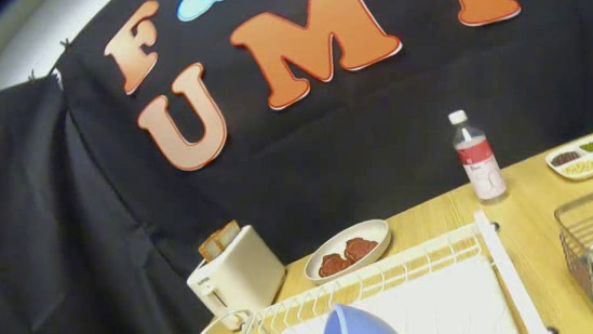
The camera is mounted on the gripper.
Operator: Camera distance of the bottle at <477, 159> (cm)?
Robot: 55.3
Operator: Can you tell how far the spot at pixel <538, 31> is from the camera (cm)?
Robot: 63.7
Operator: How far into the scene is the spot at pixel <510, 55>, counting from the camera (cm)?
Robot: 67.7
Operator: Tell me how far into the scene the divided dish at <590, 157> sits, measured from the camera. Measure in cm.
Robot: 50.8
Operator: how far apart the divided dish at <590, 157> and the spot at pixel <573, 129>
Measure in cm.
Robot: 19.7
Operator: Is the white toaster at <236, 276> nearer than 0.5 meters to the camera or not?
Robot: no
